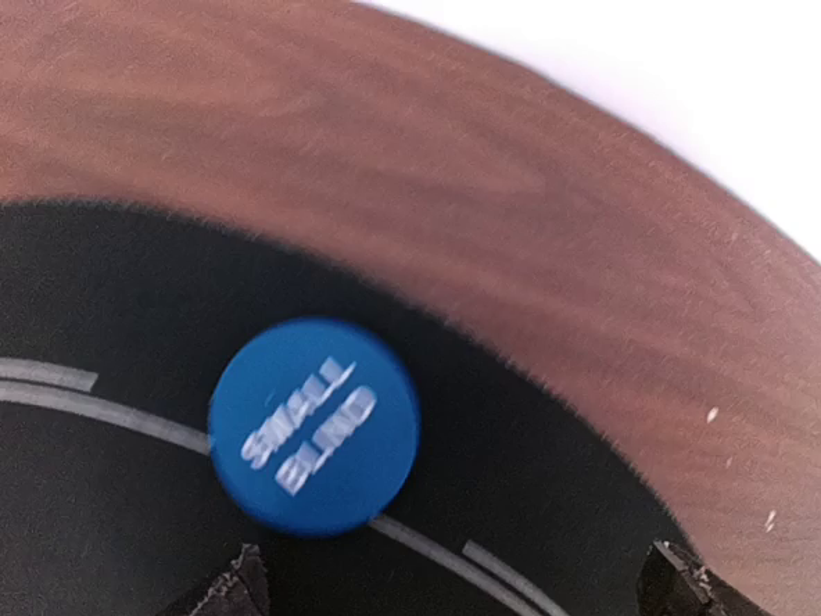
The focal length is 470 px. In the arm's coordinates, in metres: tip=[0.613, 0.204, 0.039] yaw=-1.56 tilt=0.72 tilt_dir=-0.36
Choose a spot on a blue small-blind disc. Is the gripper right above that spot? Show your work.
Blue small-blind disc: at (315, 408)
Going straight down, the gripper lands at: (438, 565)
Gap right in the picture ≈ -0.031 m
Gap up in the picture ≈ 0.038 m
Picture right, in the arm's axes = (cos(yaw), sin(yaw)) = (cos(-1.56), sin(-1.56)) = (0.011, -1.000)
Picture up, in the arm's axes = (-sin(yaw), cos(yaw)) = (1.000, 0.011)
Move = gap right × picture right + gap up × picture up = -0.031 × (0.011, -1.000) + 0.038 × (1.000, 0.011) = (0.038, 0.031) m
Target = tip + move = (0.613, 0.204) + (0.038, 0.031) = (0.651, 0.235) m
Length of the move = √(0.038² + 0.031²) = 0.049 m
Lined up (within 0.02 m)? 0.049 ≥ 0.02, so no
